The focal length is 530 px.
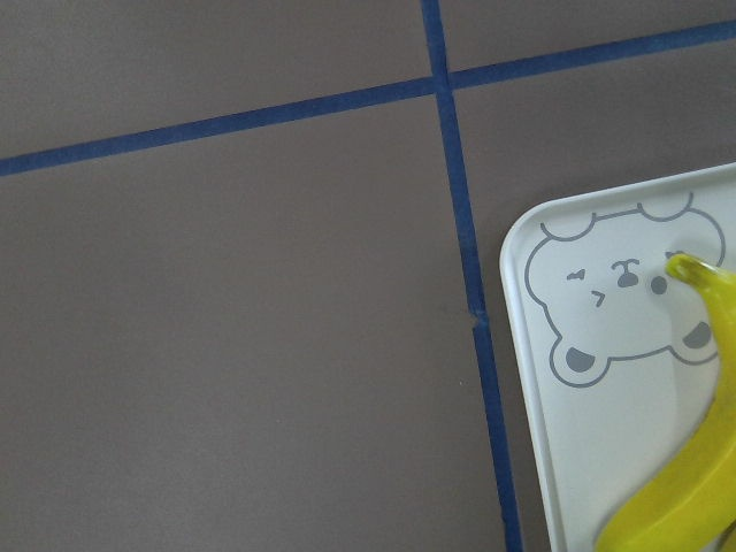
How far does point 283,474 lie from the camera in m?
0.325

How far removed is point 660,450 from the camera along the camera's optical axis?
0.310m

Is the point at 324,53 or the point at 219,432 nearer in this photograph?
the point at 324,53

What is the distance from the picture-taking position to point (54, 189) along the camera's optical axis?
0.315 meters

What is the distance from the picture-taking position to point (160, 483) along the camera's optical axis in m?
0.328

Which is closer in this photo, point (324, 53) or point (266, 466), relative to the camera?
point (324, 53)

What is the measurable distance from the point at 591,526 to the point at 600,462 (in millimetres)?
38

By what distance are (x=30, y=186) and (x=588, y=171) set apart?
12.79 inches

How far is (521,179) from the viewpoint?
1.000 feet

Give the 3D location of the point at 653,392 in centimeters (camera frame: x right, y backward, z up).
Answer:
(16.5, -30.8, -6.6)

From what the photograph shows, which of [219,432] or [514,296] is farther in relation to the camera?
[219,432]

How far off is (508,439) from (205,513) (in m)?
0.190

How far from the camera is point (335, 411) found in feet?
1.052

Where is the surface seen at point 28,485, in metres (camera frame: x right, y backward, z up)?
(-0.212, -0.332, -0.129)

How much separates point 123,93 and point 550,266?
0.265 metres

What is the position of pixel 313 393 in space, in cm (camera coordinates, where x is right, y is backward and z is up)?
(-3.3, -32.0, -6.9)

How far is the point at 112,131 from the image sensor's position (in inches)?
12.25

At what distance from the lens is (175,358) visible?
321 millimetres

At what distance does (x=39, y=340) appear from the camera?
324 mm

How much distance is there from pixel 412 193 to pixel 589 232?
10.3 cm

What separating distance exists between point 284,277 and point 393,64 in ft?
0.448
